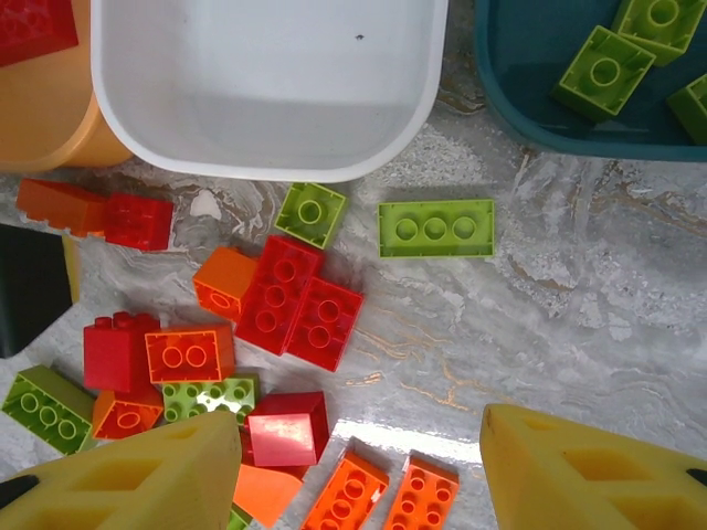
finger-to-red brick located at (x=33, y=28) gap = 31.0 centimetres
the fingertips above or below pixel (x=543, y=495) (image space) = above
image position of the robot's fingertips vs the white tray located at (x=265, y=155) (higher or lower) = lower
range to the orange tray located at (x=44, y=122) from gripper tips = 31.0 centimetres
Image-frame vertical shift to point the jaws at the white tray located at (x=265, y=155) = up
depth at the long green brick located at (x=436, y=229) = 24.2 centimetres
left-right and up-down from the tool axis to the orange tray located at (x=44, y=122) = left: 20.6 centimetres, then up: 3.7 centimetres
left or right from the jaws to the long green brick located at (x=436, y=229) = right
